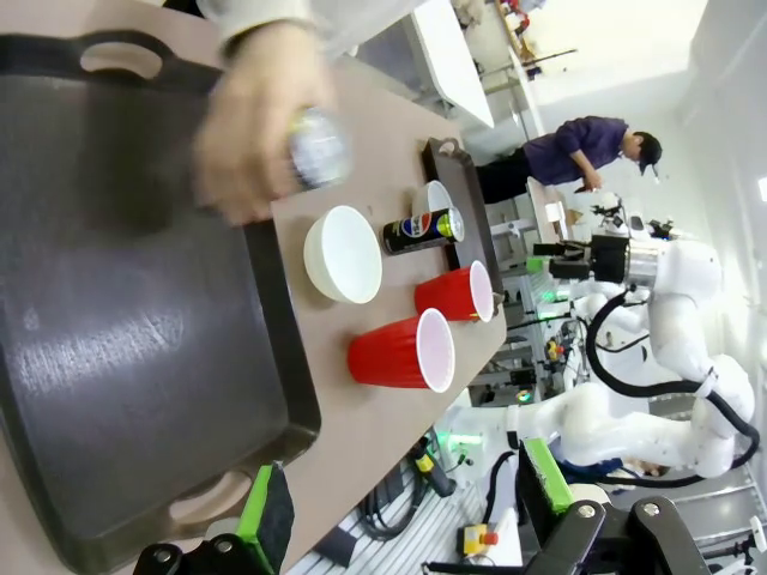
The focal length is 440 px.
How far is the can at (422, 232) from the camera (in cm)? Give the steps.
True size ≈ 4.6 cm
Edge pixels: (419, 215), (426, 247)
Apparent size = sqrt((426 - 419)^2 + (247 - 215)^2) = 33 px
Depth = focal length * true size / apparent size = 440 * 4.6 / 33 = 61.3 cm
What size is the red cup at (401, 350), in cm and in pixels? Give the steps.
True size ≈ 12.7 cm
Edge pixels: (349, 350), (453, 350)
Apparent size = 453 - 349 = 104 px
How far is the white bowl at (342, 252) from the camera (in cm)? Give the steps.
True size ≈ 10.8 cm
Edge pixels: (342, 206), (342, 302)
Apparent size = 302 - 206 = 96 px
Depth = focal length * true size / apparent size = 440 * 10.8 / 96 = 49.5 cm
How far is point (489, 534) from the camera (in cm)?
100.6
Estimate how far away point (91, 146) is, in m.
0.269
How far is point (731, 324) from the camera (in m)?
3.137
